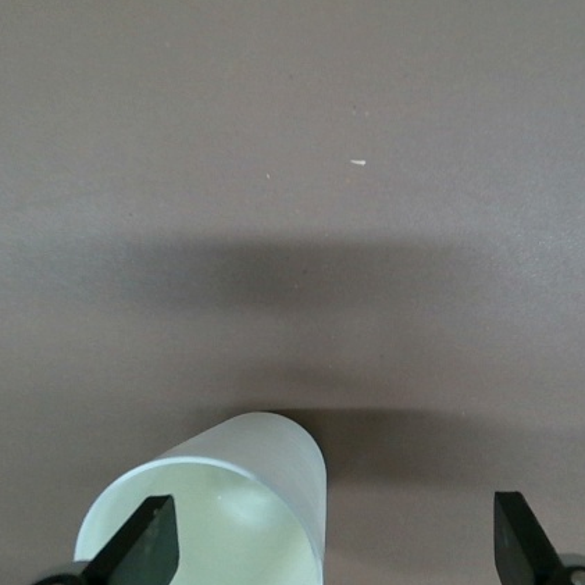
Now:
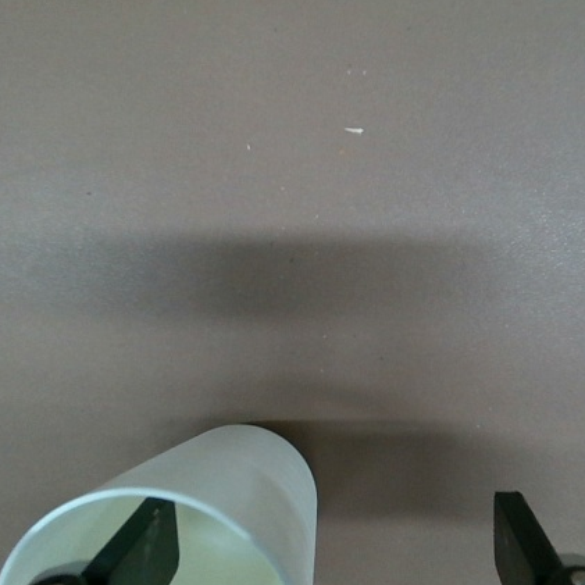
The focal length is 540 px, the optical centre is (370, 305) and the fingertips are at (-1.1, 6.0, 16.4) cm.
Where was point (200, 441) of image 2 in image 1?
[224, 428]
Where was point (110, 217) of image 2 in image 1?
[149, 235]
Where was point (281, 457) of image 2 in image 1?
[296, 439]
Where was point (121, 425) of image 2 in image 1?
[157, 413]
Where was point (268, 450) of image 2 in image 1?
[284, 437]
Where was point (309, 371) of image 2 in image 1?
[319, 366]
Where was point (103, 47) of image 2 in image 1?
[143, 91]
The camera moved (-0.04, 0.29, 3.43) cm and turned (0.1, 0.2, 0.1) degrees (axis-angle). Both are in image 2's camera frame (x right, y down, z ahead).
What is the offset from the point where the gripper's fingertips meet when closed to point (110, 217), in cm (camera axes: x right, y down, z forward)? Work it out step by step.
Match in image 1: (149, 235)
Lens distortion: small
With the camera's turn undone = (149, 235) rotated by (-0.1, -0.2, -0.1) degrees = (147, 236)
Parallax in x = 147 − 110 = 37 px
Pixels from centre = 147 − 370 = -223 px
Depth = (focal length × move right − pixels from centre × move ahead) / parallax = (540 × (-0.04) − (-223) × 3.43) / 37 = (-21.6 − (-764.89)) / 37 = 743.29 / 37 = 20.1 cm
Right of the camera = (x − centre x) × depth / focal length = (110 − 370) × 20.1 / 540 = -9.7 cm
Down from the camera = (y − centre y) × depth / focal length = (217 − 305) × 20.1 / 540 = -3.3 cm
From the fingertips = (right, down, depth) − fingertips = (-9.7, -3.3, 20.1) − (-1.1, 6.0, 16.4) = (-8.6, -9.3, 3.7) cm
Would the fingertips close on that exact spot? no
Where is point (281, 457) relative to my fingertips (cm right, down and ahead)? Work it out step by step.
Match in image 1: (296, 439)
Lens distortion: small
With the camera's turn undone = (296, 439) rotated by (-0.1, -0.2, -0.1) degrees = (294, 440)
Parallax in y = 440 − 457 = -17 px
Pixels from centre = 440 − 305 = 135 px
Depth = (focal length × move down − pixels from centre × move ahead) / parallax = (540 × 0.29 − 135 × 3.43) / (-17) = (156.6 − 463.05) / (-17) = -306.45 / (-17) = 18.0 cm
Right of the camera = (x − centre x) × depth / focal length = (281 − 370) × 18.0 / 540 = -3.0 cm
Down from the camera = (y − centre y) × depth / focal length = (457 − 305) × 18.0 / 540 = 5.1 cm
From the fingertips = (right, down, depth) − fingertips = (-3.0, 5.1, 18.0) − (-1.1, 6.0, 16.4) = (-1.9, -0.9, 1.6) cm
Would the fingertips close on that exact spot? no
